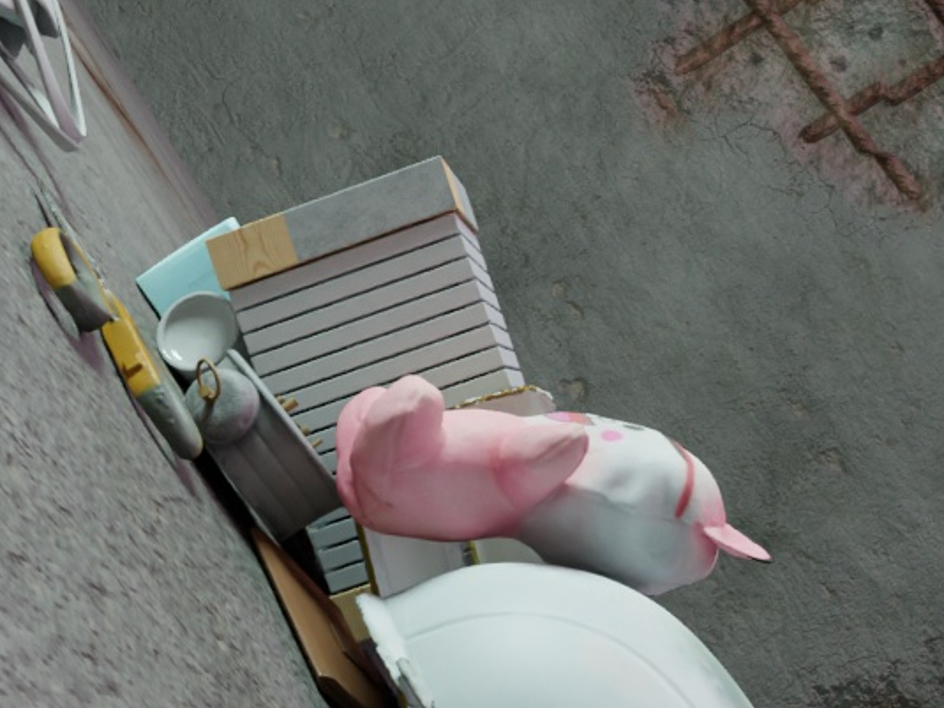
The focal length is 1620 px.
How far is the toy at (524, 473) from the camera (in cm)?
82.2
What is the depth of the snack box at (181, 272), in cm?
114.8
